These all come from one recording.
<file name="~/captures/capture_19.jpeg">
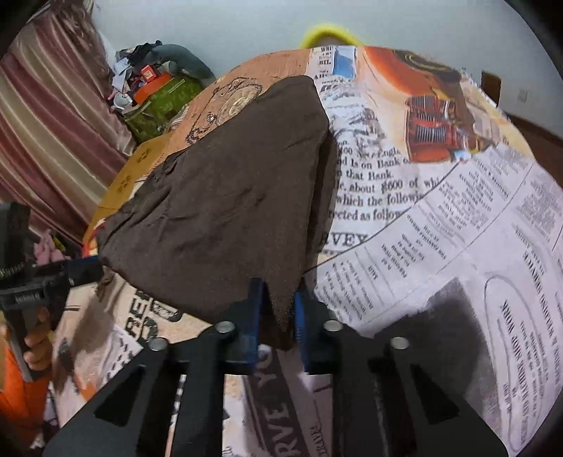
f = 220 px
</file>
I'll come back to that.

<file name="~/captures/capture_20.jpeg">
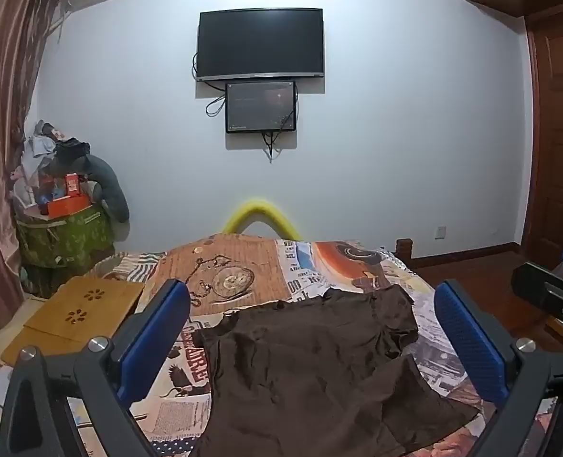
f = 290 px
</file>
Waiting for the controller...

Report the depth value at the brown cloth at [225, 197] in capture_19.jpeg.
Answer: 158mm
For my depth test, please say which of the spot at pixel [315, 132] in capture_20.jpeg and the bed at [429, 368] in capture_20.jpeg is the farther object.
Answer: the spot at pixel [315, 132] in capture_20.jpeg
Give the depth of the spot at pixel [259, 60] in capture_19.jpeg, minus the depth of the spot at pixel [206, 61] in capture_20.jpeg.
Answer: -932mm
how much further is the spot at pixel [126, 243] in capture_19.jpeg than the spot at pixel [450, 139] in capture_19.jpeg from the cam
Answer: 66mm
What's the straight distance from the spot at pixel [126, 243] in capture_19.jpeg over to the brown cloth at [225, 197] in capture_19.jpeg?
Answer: 122mm
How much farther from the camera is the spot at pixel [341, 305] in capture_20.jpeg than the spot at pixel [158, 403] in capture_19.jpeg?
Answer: 577mm
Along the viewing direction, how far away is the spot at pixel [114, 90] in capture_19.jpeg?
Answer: 1117mm
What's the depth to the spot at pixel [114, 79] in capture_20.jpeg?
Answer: 1475mm
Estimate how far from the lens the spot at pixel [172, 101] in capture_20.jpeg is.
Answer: 1550mm
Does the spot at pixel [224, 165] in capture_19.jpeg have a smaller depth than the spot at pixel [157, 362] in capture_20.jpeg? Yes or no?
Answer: no
